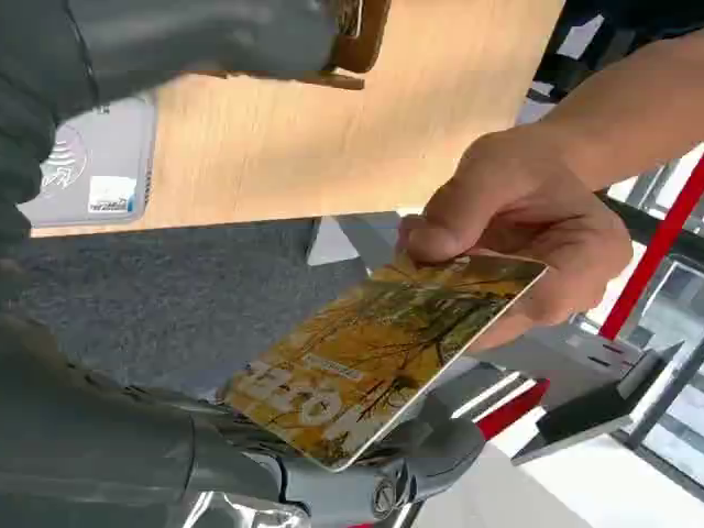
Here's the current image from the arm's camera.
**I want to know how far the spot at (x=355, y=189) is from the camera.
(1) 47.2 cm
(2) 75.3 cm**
(1) 47.2 cm

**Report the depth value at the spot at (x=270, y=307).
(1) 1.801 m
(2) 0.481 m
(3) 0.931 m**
(1) 1.801 m

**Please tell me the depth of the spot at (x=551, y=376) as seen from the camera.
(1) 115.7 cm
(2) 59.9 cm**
(1) 115.7 cm

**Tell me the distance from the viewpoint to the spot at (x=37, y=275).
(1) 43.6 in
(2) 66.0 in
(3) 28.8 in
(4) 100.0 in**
(1) 43.6 in

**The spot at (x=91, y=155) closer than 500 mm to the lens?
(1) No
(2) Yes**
(2) Yes

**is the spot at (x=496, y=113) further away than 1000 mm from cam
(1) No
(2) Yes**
(1) No

